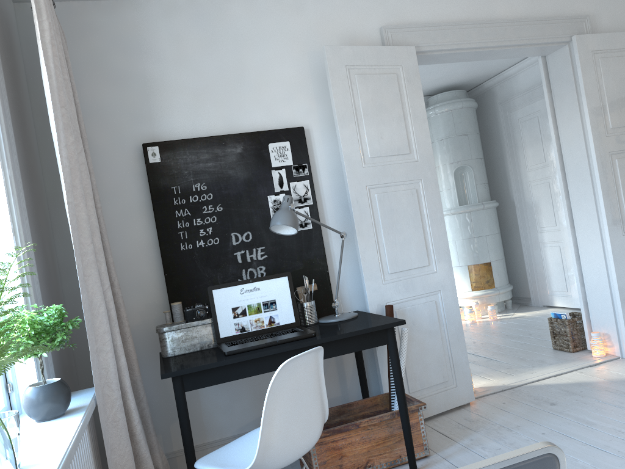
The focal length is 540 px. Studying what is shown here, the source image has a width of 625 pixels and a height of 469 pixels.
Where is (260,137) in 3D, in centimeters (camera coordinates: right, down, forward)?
(-31, -63, 321)

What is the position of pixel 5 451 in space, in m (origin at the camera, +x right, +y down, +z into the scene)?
(-0.68, 0.46, 1.21)

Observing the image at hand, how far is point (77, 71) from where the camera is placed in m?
2.99

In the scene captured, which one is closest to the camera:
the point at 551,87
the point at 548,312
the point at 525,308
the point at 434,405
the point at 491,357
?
the point at 434,405

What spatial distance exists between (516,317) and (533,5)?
3.41 metres

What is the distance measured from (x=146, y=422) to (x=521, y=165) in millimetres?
5256

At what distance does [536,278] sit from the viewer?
6.44m

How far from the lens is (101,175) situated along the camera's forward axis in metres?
3.00

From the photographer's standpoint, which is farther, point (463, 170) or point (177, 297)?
point (463, 170)

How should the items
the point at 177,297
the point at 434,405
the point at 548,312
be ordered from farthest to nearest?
the point at 548,312 > the point at 434,405 > the point at 177,297

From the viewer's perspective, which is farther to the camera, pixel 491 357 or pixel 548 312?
pixel 548 312

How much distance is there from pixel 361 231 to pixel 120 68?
1.66 m

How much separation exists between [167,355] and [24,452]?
3.84ft

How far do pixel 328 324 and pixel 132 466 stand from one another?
1162 millimetres

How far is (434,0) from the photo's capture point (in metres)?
3.64

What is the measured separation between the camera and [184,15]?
10.4 ft

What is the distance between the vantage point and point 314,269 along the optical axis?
3.26m

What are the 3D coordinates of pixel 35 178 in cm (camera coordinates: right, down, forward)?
(-138, -33, 269)

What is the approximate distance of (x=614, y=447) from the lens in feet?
8.45

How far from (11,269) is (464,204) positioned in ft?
17.9

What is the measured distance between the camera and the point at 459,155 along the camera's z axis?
21.3 feet

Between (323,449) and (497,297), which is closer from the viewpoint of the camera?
(323,449)

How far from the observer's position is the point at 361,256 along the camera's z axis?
127 inches
